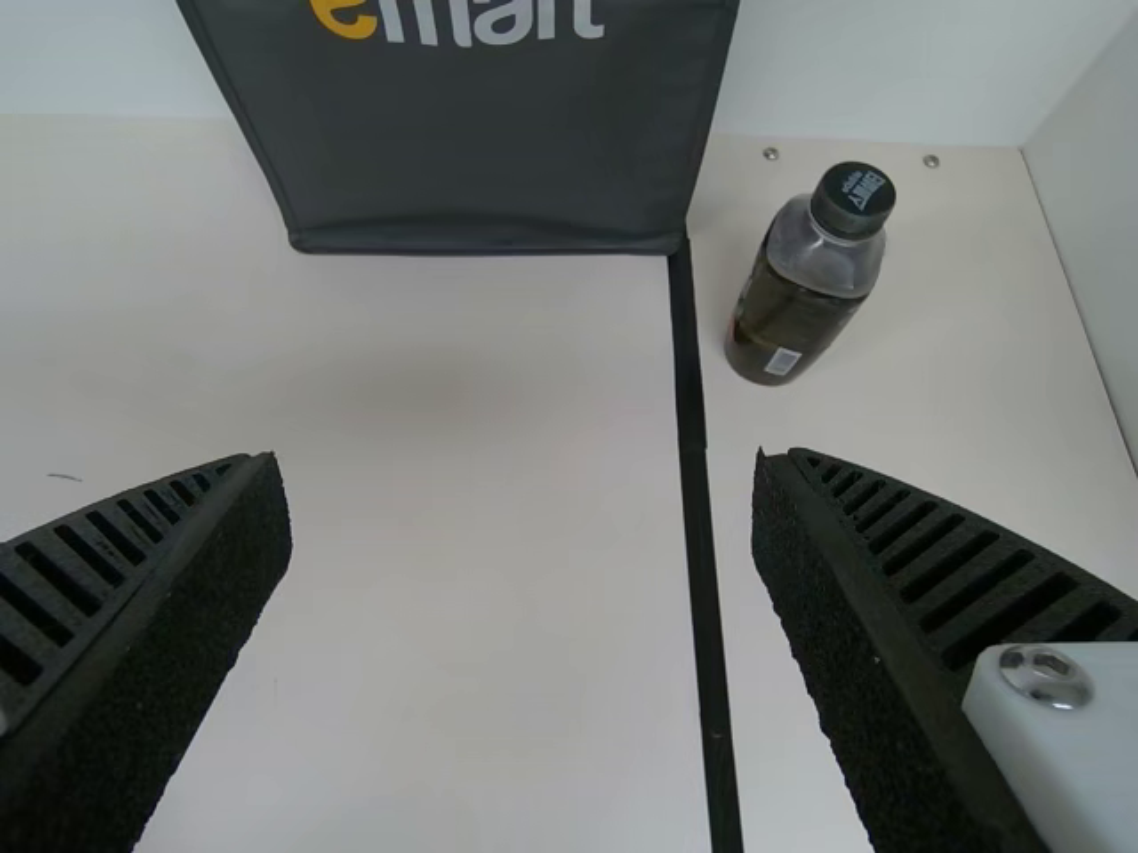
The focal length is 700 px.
the cap located at <856, 196>, width
A rough figure will do.
Answer: 39mm
Please work out how wide the bottle located at <815, 271> is. A rough figure will do.
Answer: 64mm
